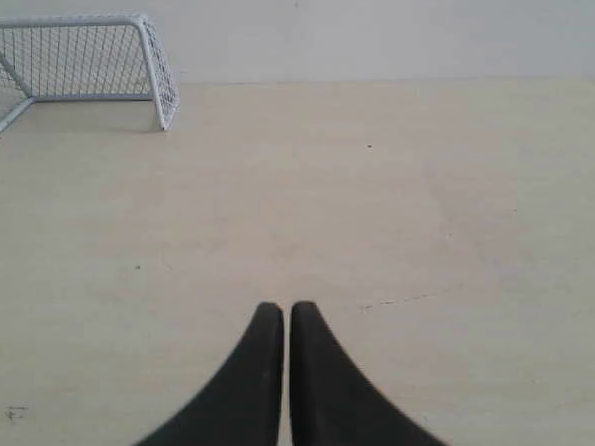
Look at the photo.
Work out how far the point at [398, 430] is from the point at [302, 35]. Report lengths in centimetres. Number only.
63.2
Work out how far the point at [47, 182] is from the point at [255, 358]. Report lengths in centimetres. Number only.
47.3
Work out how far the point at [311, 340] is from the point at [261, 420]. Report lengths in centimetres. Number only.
2.8
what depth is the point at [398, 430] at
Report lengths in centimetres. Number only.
6.9
